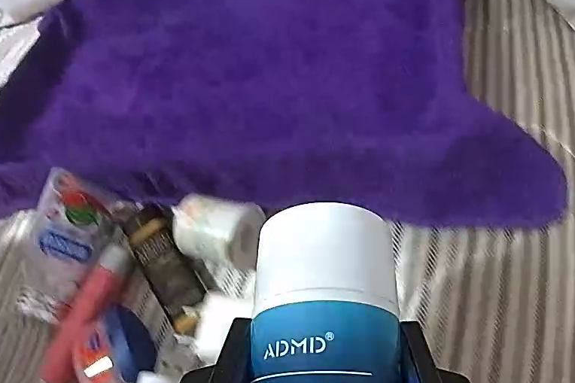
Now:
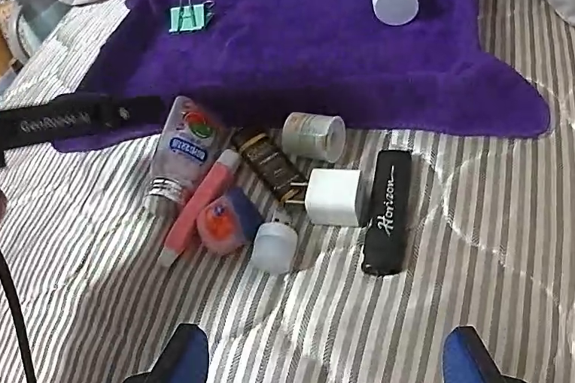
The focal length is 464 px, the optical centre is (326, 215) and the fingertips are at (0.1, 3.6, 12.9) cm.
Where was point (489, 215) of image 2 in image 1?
[471, 364]
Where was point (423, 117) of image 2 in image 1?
[381, 199]
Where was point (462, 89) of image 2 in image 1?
[438, 160]
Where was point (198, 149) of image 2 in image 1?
[76, 245]
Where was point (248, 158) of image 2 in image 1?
[139, 258]
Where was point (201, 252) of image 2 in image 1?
out of view
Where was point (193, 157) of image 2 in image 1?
[69, 257]
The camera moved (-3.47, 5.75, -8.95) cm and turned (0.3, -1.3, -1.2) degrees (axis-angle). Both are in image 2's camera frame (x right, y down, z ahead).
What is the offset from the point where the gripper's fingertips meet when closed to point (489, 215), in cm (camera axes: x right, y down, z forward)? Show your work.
Same point in image 1: (471, 364)
Lens distortion: large, but it has little effect on this depth
With the camera's turn undone = (471, 364) rotated by (-0.3, 1.3, 1.2) degrees = (480, 371)
Disparity in y = 371 - 215 = 156 px
Pixels from centre = 371 - 215 = 156 px
Depth = (focal length · move down - pixels from centre · move ahead) / disparity = (464 · 5.75 - 156 · (-8.95)) / 156 = (2668 - (-1396.2)) / 156 = 4064.2 / 156 = 26.1 cm
Right of the camera ≈ 9.6 cm
Down from the camera ≈ 0.0 cm
From the fingertips = (right, down, depth) - fingertips = (9.6, 0.0, 26.1) - (0.1, 3.6, 12.9) = (9.5, -3.6, 13.2) cm
Between the fingers? no
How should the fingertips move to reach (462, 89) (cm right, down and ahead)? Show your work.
Same point in image 1: (438, 160)
Lens distortion: too large to triangulate
Estimated depth ≈ 26.2 cm
Right of the camera ≈ 8.1 cm
Down from the camera ≈ -7.6 cm
From the fingertips = (right, down, depth) - fingertips = (8.1, -7.6, 26.2) - (0.1, 3.6, 12.9) = (8.0, -11.2, 13.3) cm
Between the fingers? no
